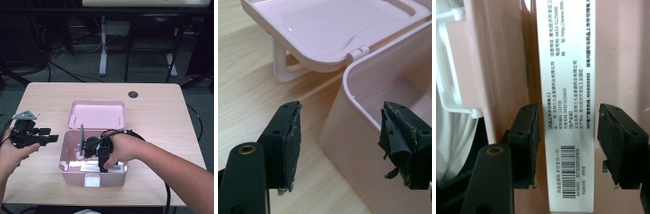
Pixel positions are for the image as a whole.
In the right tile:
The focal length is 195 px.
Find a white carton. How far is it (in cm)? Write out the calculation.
Pixel: (568, 89)
Edge pixels: (543, 106), (594, 106)
Apparent size = 594 − 543 = 51 px
Real size ≈ 2.2 cm
Depth = focal length × real size / apparent size = 195 × 2.2 / 51 = 8.4 cm
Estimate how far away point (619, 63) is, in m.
0.186
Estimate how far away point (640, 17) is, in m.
0.172
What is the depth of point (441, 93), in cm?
9.8
